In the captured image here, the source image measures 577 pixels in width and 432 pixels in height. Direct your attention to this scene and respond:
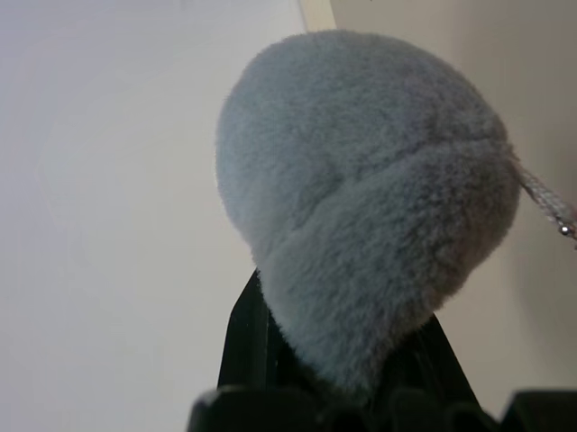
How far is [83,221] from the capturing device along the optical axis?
0.456 metres

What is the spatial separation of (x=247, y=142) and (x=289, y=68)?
0.65 inches

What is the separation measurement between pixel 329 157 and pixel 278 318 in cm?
2.9

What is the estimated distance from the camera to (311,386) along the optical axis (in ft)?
0.198

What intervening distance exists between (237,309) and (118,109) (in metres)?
0.459

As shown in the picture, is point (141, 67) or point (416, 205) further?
point (141, 67)

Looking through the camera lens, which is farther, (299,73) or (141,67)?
(141,67)

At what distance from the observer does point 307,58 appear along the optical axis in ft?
0.222

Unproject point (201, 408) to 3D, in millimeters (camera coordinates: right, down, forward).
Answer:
(-12, 26, 49)

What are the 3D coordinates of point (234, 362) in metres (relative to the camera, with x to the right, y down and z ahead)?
(-0.009, 0.025, 0.060)

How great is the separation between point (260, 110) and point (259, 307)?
0.123 ft

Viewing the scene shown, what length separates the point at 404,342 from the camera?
6.1cm

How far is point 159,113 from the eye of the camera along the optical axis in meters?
0.455

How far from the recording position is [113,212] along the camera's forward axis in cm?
46.0

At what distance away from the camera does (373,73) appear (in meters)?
0.064

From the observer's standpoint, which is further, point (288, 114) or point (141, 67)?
point (141, 67)

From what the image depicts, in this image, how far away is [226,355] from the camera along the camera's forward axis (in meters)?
0.062

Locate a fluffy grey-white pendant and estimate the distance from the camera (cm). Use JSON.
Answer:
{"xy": [361, 197], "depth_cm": 5.7}
